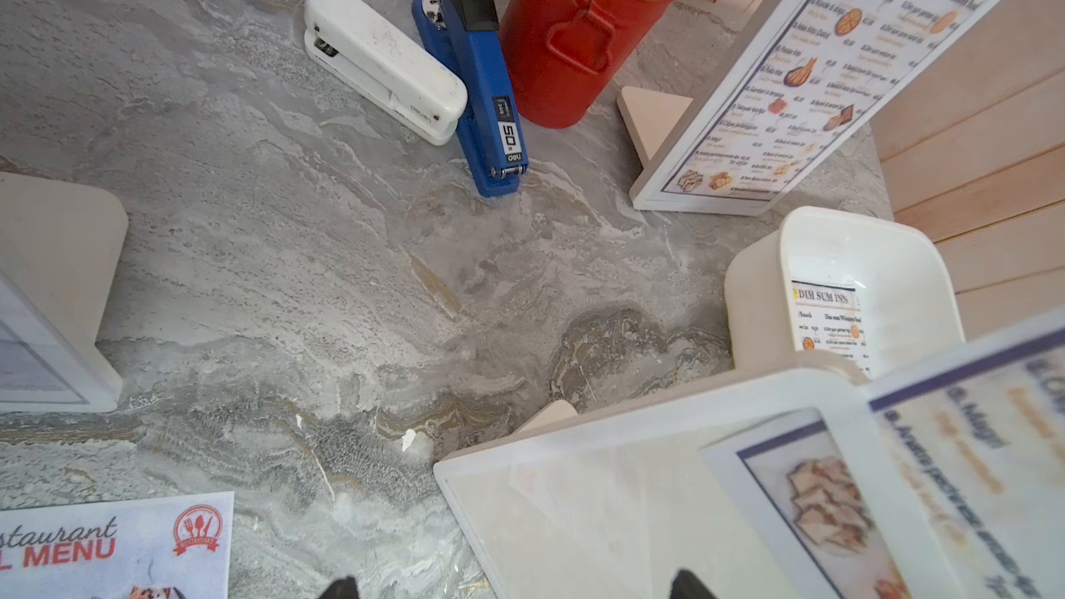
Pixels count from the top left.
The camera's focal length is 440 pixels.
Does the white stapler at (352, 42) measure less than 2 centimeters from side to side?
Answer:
no
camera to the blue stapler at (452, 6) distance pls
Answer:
28.0 centimeters
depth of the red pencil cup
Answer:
25.9 centimeters
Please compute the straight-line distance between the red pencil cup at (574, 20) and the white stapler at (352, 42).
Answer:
13.2 centimeters
